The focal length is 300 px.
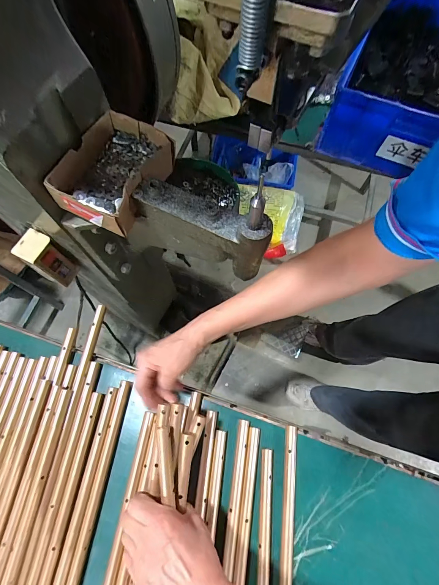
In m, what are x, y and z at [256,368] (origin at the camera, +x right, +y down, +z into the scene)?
(0.148, 0.304, 1.201)

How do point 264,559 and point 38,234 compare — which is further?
point 38,234

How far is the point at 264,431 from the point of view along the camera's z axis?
18.33 inches

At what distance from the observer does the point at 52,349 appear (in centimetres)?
50.7

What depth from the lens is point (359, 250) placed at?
0.329 meters

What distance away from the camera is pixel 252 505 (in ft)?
1.388

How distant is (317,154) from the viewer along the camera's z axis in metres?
0.681

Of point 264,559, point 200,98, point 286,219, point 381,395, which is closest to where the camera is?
point 264,559

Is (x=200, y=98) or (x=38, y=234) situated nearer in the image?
(x=38, y=234)

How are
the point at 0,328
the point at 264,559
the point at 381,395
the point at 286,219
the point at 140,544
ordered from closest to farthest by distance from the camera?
the point at 140,544 < the point at 264,559 < the point at 0,328 < the point at 381,395 < the point at 286,219

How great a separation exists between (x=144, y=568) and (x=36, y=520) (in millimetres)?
200

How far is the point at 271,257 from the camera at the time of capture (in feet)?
4.302

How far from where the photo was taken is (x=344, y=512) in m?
0.429

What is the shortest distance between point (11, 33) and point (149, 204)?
0.197 metres

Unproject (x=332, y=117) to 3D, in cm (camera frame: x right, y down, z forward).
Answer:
(21.6, -33.4, 57.6)

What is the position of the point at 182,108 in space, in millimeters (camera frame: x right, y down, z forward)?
(-77, -383, 630)

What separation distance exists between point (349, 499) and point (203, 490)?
8.29 inches

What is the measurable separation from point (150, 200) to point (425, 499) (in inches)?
22.37

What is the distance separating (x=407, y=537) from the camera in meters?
0.423

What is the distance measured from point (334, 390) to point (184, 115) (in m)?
0.975

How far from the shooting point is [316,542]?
0.416 meters

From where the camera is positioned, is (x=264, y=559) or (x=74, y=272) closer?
(x=264, y=559)

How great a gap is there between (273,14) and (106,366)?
491 millimetres
